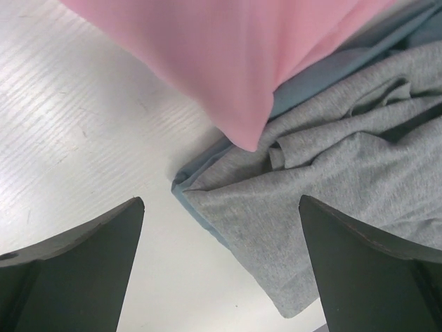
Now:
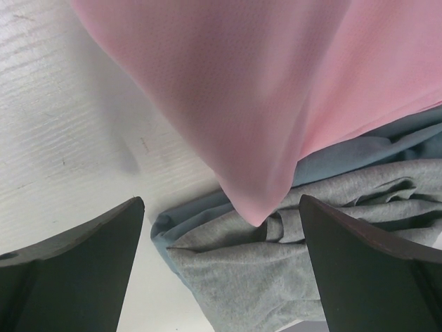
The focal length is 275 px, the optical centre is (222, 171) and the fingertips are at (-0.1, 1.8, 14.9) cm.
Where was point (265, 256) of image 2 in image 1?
[274, 183]
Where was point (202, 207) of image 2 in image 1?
[209, 155]
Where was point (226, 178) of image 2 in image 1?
[208, 107]
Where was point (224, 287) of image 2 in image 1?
[247, 225]
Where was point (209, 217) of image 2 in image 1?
[215, 160]
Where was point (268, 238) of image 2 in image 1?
[273, 167]
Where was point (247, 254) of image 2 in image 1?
[255, 183]
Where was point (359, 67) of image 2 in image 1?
out of view
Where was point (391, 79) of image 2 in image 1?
out of view
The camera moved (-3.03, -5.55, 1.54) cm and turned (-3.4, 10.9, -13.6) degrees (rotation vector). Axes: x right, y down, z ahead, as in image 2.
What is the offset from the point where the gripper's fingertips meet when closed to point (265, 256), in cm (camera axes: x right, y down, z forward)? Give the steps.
Same point in image 1: (274, 183)
Lens distortion: small
Corrected for the turn = (274, 183) rotated by (3.4, -10.9, 13.6) degrees = (219, 172)
Disparity in y = 172 - 256 = -84 px
Pixels from centre = 172 - 171 = 1 px
Depth = (focal length * move down - pixels from centre * move ahead) / disparity = (275 * (-5.55) - 1 * 1.54) / (-84) = (-1526.25 - 1.54) / (-84) = -1527.79 / (-84) = 18.2 cm
Right of the camera = (x - centre x) * depth / focal length = (265 - 222) * 18.2 / 275 = 2.8 cm
Down from the camera = (y - centre y) * depth / focal length = (256 - 171) * 18.2 / 275 = 5.6 cm
Offset = (right, down, depth) - fingertips = (2.8, 5.6, 18.2) - (-0.1, 1.8, 14.9) = (2.9, 3.8, 3.3) cm
Would the fingertips close on that exact spot? no
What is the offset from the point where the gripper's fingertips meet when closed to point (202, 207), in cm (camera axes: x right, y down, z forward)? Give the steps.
Same point in image 1: (209, 155)
Lens distortion: small
Corrected for the turn = (209, 155) rotated by (3.4, -10.9, 13.6) degrees = (162, 129)
Disparity in y = 129 - 207 = -78 px
Pixels from centre = 129 - 171 = -42 px
Depth = (focal length * move down - pixels from centre * move ahead) / disparity = (275 * (-5.55) - (-42) * 1.54) / (-78) = (-1526.25 - (-64.68)) / (-78) = -1461.57 / (-78) = 18.7 cm
Right of the camera = (x - centre x) * depth / focal length = (202 - 222) * 18.7 / 275 = -1.4 cm
Down from the camera = (y - centre y) * depth / focal length = (207 - 171) * 18.7 / 275 = 2.4 cm
Offset = (right, down, depth) - fingertips = (-1.4, 2.4, 18.7) - (-0.1, 1.8, 14.9) = (-1.3, 0.6, 3.8) cm
Would the fingertips close on that exact spot? no
